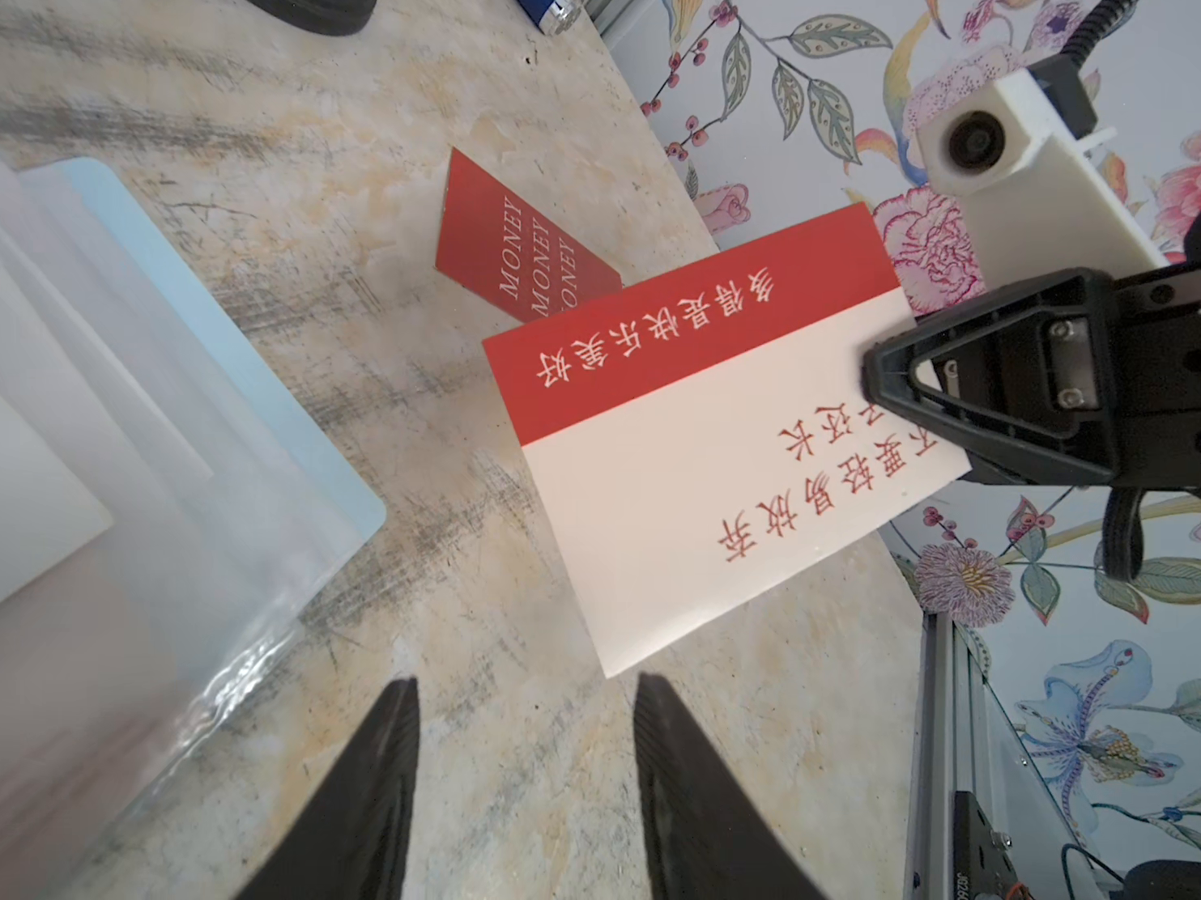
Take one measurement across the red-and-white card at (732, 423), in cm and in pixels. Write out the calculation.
Physical size: about 8.9 cm
Edge pixels: (676, 270), (789, 577)
Apparent size = sqrt((789 - 676)^2 + (577 - 270)^2) = 327 px
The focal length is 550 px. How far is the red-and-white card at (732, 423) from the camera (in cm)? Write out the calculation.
Depth = focal length * physical size / apparent size = 550 * 8.9 / 327 = 15.0 cm
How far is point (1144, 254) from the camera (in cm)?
18.1
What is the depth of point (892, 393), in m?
0.166
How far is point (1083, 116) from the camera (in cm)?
18.8
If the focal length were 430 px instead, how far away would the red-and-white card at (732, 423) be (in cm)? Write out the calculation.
Depth = focal length * physical size / apparent size = 430 * 8.9 / 327 = 11.7 cm
